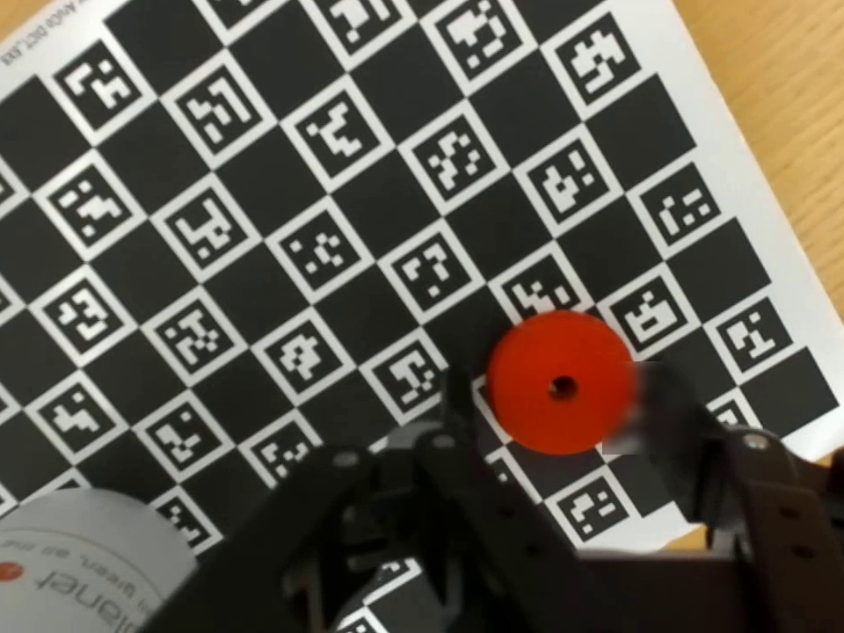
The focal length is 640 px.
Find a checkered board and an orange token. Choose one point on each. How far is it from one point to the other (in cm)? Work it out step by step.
Checkered board: at (238, 203), depth ≈ 15.7 cm
Orange token: at (563, 367), depth ≈ 15.7 cm
Offset across the image ≈ 8.9 cm
Depth offset = 15.7 − 15.7 = 0.0 cm
Straight-line distance = √(offset across the image² + depth offset²) = √(8.9² + 0.0²) = 8.9 cm
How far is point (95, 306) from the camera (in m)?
0.163
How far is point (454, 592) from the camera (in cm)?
10.6
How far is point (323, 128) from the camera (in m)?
0.153
